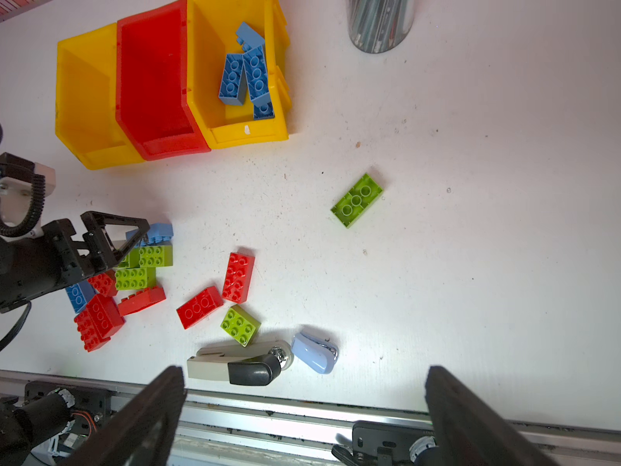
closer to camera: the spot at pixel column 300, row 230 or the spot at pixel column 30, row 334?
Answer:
spot at pixel column 300, row 230
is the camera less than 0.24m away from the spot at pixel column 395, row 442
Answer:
no
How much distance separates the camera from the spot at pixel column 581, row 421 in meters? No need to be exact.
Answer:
0.29
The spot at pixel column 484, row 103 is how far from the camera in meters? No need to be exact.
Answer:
0.32
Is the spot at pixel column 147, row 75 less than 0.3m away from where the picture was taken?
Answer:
no
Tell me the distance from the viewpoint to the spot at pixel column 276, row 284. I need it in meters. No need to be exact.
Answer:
0.38
